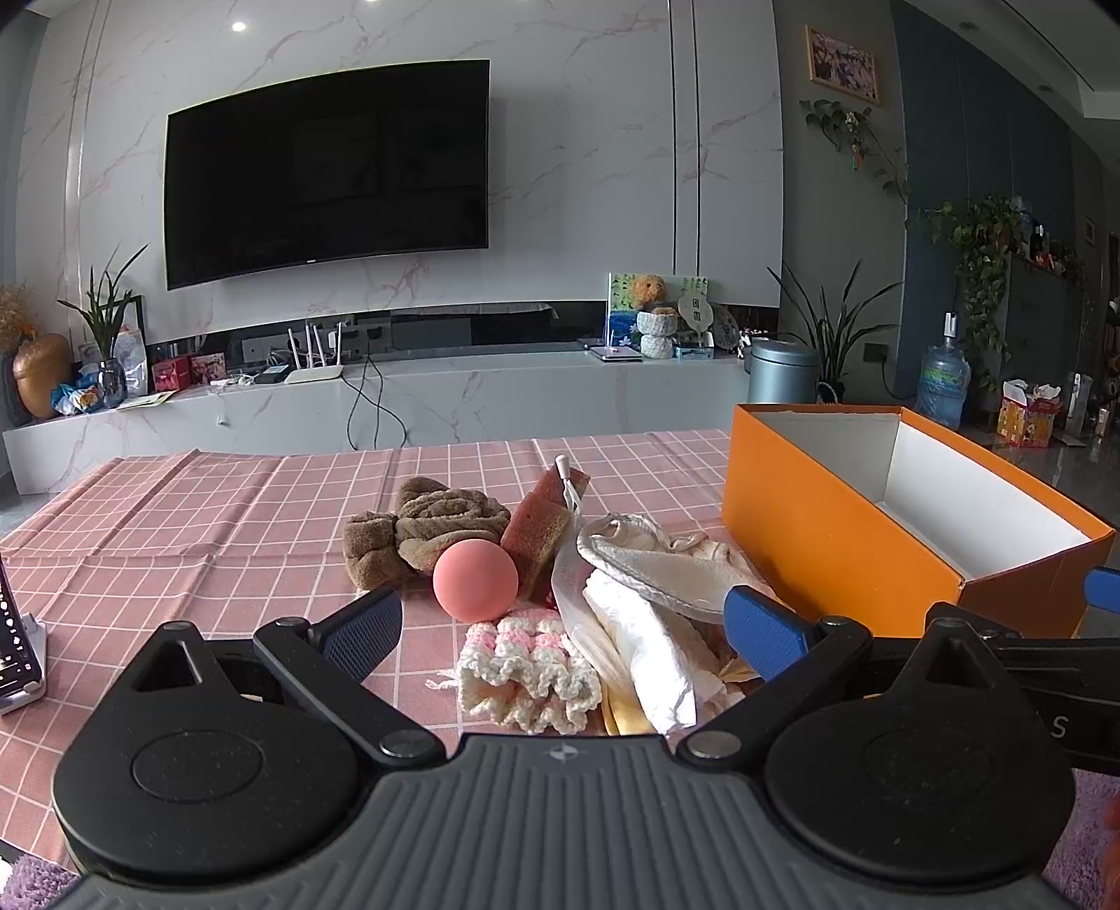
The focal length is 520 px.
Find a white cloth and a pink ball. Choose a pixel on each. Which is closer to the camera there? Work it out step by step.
White cloth: pixel (674, 671), depth ≈ 22.5 cm
Pink ball: pixel (476, 573), depth ≈ 30.5 cm
Depths: 22.5 < 30.5
Closer: white cloth
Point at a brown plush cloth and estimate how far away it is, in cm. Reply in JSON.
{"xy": [371, 557], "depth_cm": 35.3}
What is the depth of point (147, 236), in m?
1.366
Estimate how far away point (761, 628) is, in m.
0.111
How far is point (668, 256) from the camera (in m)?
1.798
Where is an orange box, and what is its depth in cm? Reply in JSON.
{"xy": [873, 516], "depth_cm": 26.0}
